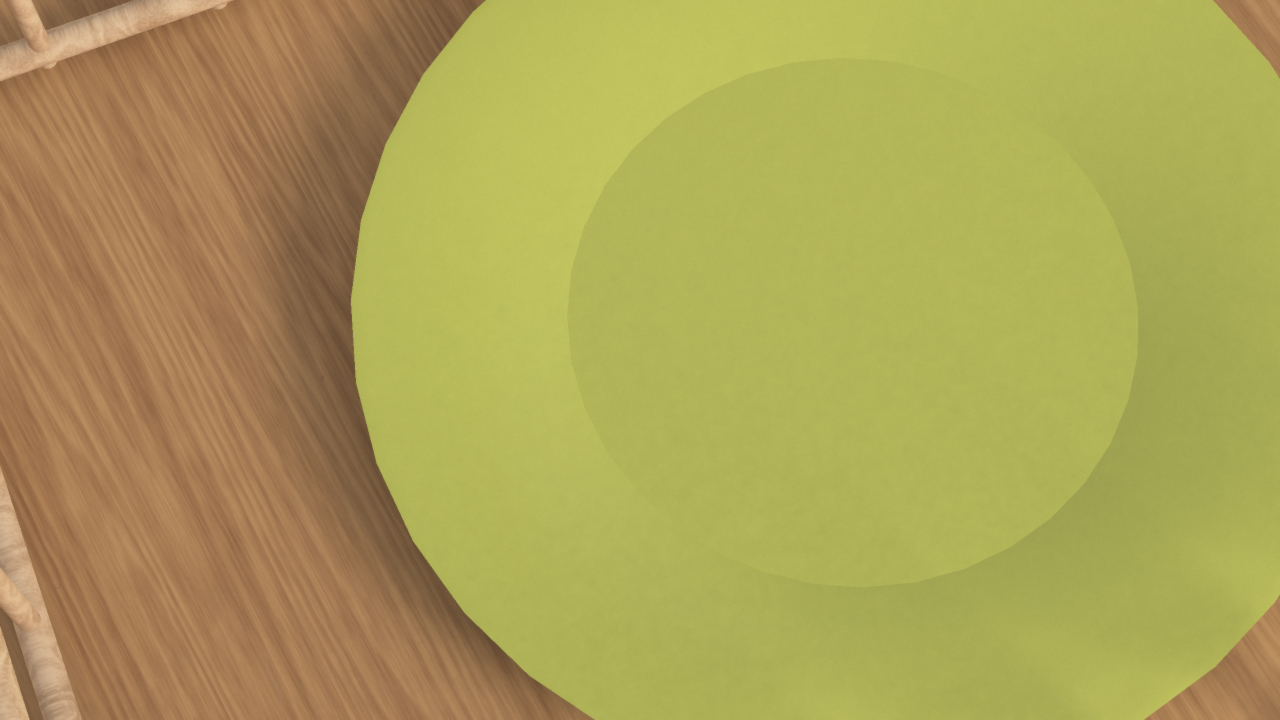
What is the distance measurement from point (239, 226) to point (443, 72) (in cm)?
6.3

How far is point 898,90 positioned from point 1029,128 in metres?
0.034

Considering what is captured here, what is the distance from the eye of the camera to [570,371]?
2.050 feet

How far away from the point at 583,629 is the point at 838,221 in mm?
122

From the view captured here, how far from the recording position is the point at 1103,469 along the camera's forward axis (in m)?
0.614

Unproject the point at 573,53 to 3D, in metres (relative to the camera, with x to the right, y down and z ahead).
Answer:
(-0.016, -0.076, 0.647)

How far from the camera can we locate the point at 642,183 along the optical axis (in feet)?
2.109

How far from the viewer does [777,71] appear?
25.73 inches

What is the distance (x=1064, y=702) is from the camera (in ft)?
1.918

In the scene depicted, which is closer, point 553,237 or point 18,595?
point 18,595

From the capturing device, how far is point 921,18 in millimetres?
654

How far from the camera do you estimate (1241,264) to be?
24.62 inches

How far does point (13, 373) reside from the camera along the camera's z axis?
63.1 centimetres

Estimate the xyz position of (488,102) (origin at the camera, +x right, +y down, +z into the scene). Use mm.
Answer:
(-37, -63, 641)

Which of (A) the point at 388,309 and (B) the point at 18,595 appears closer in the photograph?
(B) the point at 18,595

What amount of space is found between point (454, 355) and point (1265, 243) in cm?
19.6

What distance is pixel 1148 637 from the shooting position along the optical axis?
0.590 meters

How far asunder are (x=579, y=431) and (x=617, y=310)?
33 millimetres

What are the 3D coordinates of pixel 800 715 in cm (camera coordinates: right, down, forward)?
(3.6, 8.0, 58.5)

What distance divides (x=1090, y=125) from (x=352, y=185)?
18.3 cm
